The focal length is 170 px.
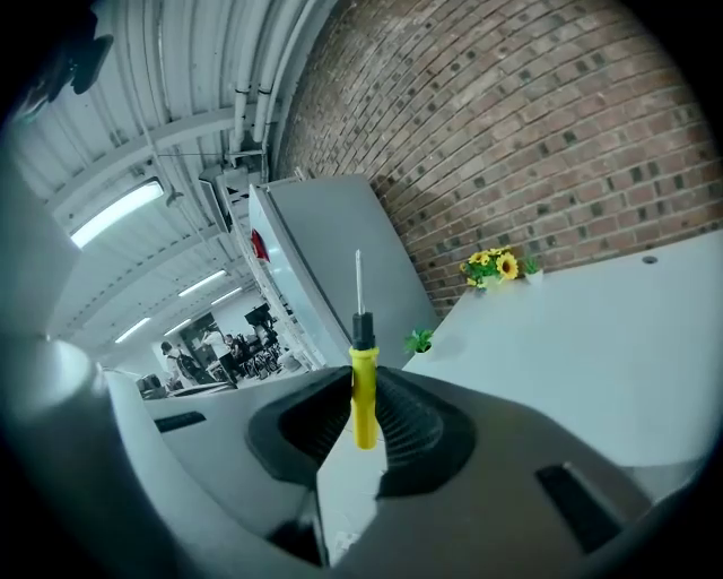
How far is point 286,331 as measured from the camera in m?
1.841

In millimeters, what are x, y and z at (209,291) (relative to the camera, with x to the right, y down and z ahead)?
(-3886, 106, 3470)

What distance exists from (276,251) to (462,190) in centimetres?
73.7

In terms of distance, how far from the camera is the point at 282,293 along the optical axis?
0.882 m

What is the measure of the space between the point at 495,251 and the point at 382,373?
66.7 centimetres

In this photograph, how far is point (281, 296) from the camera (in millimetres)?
978

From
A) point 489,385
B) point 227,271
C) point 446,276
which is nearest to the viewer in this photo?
point 489,385

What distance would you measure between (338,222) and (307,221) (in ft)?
0.407

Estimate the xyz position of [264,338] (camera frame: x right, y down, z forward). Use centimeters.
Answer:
(-268.4, 141.6, 420.1)

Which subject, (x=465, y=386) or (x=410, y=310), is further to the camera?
(x=410, y=310)

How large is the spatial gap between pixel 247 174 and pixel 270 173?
29.2 cm

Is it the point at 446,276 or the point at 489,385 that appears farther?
the point at 446,276

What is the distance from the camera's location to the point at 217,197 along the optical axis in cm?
145.8

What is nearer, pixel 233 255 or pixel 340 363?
pixel 340 363

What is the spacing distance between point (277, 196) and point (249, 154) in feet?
4.371

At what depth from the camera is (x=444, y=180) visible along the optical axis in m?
0.581

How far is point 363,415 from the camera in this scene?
0.331 ft

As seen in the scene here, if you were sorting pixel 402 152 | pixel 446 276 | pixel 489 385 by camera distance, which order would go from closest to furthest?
pixel 489 385 < pixel 402 152 < pixel 446 276

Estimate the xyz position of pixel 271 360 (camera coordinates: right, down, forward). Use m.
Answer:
(-1.969, 1.581, 3.269)

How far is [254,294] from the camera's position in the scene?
4.201 m

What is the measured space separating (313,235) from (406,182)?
1.631ft

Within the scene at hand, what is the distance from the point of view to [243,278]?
387.9 cm

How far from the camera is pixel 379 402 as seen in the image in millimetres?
98
